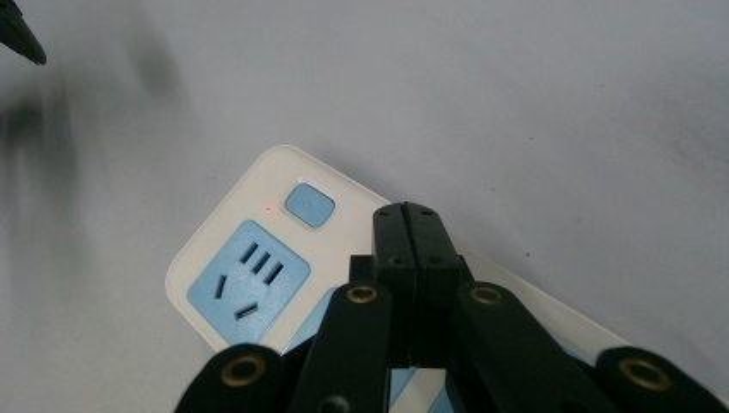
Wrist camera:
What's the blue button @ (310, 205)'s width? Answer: 1.2 cm
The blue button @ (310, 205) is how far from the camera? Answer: 12.8 cm
